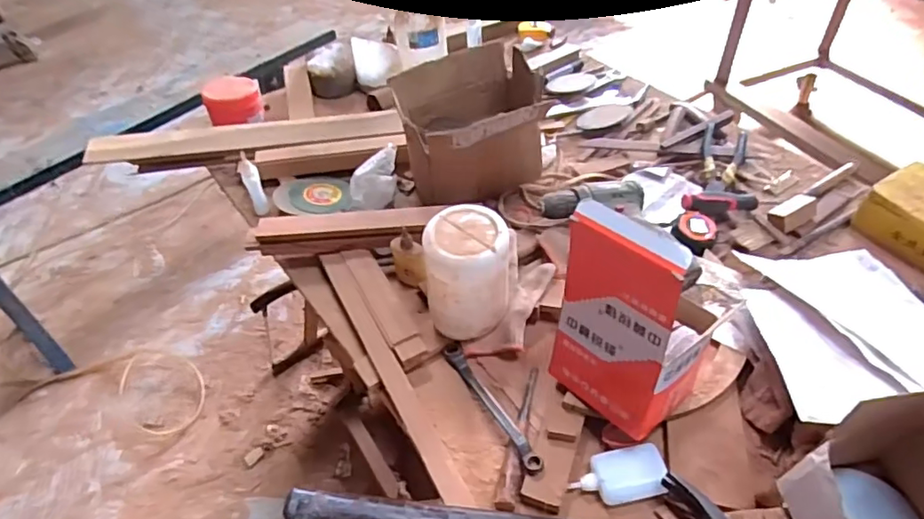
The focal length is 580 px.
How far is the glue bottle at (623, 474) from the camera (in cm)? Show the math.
Opposite edges: (567, 489), (667, 467)
Actual size ~ 10.4 cm
Apparent size = sqrt((667 - 567)**2 + (489 - 467)**2) = 102 px
Distance = focal length * actual size / apparent size = 580 * 10.4 / 102 = 59.1 cm
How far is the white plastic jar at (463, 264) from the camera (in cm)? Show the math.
Opposite edges: (466, 204), (466, 341)
Actual size ~ 16.2 cm
Apparent size = 341 - 204 = 137 px
Distance = focal length * actual size / apparent size = 580 * 16.2 / 137 = 68.6 cm
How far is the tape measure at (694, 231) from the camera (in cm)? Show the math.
Opposite edges: (679, 215), (713, 245)
Actual size ~ 6.4 cm
Apparent size = sqrt((713 - 679)**2 + (245 - 215)**2) = 45 px
Distance = focal length * actual size / apparent size = 580 * 6.4 / 45 = 82.5 cm
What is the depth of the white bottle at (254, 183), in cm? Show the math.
Opposite edges: (240, 152), (266, 215)
Actual size ~ 10.5 cm
Apparent size = sqrt((266 - 240)**2 + (215 - 152)**2) = 68 px
Distance = focal length * actual size / apparent size = 580 * 10.5 / 68 = 89.6 cm
